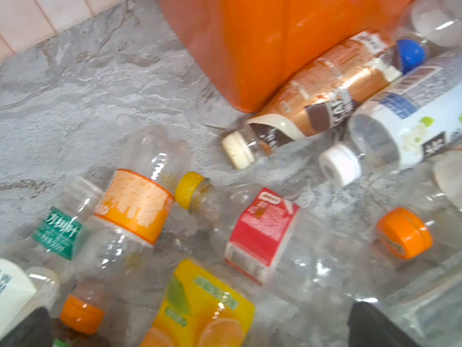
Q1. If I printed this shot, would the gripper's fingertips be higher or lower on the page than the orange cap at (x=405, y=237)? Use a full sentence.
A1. In the shot, the gripper's fingertips appear lower than the orange cap at (x=405, y=237).

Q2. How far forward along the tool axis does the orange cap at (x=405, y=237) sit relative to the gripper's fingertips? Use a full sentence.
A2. For the fingertips to be even with the orange cap at (x=405, y=237), the arm must advance 9.1 cm.

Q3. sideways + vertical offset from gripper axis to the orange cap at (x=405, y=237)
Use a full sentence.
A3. In the gripper's own frame, pointing the fingers straight at the orange cap at (x=405, y=237) calls for a shift of 13.7 cm to the right and 5.0 cm down.

